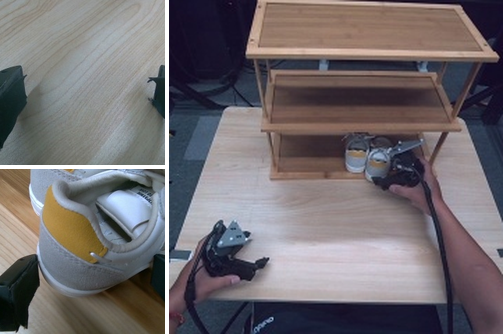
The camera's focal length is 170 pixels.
<question>What is the depth value of the surface at (15,75)? Report lengths in meters. Leave out the unit.</question>
<answer>0.080</answer>
<question>Using depth, how far is the surface at (41,153) from the tabletop at (69,33)? Report lengths in meters. Leave out the unit.</question>
<answer>0.082</answer>
<question>How far into the scene is the surface at (129,146), counting from the camera? Report lengths in meters. Leave out the unit.</question>
<answer>0.096</answer>
<question>Distance of the surface at (134,54) relative to the surface at (140,55)? Report lengths in meters. Leave out the unit.</question>
<answer>0.004</answer>
